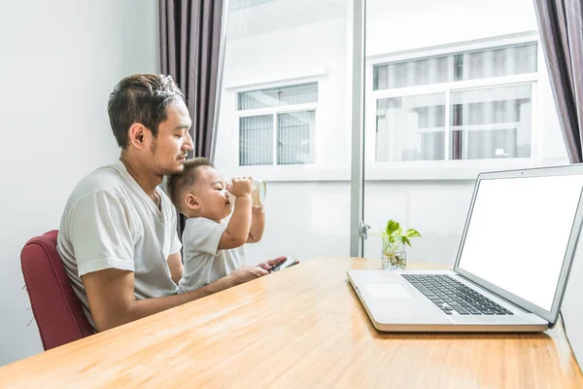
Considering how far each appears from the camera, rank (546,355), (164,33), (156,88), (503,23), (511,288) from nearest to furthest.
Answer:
(546,355)
(511,288)
(156,88)
(503,23)
(164,33)

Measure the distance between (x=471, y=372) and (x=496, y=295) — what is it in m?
0.35

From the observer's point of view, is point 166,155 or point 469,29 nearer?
point 166,155

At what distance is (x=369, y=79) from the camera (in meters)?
2.20

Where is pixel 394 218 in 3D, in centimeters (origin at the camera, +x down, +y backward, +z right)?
(14, -233, 59)

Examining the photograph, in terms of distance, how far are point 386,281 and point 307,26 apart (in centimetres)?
196

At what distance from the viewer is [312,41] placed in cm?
251

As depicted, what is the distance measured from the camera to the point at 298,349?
1.99 feet

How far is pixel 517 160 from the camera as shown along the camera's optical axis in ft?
6.49

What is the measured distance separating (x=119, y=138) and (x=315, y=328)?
931 millimetres

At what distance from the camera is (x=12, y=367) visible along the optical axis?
0.55m

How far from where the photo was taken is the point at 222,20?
91.3 inches

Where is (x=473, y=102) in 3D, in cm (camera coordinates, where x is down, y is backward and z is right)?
(-48, -211, 95)

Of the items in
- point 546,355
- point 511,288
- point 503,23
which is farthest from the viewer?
point 503,23

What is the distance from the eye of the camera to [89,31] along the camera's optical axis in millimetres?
2164

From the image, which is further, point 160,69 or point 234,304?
point 160,69

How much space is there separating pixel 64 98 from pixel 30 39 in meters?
0.29

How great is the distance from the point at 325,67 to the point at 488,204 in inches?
65.1

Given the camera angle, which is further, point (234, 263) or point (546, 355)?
point (234, 263)

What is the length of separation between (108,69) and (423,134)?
1793 millimetres

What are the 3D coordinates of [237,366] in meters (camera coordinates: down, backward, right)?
(0.23, -0.54, -0.07)

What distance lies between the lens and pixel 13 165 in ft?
5.95

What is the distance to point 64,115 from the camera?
2047mm
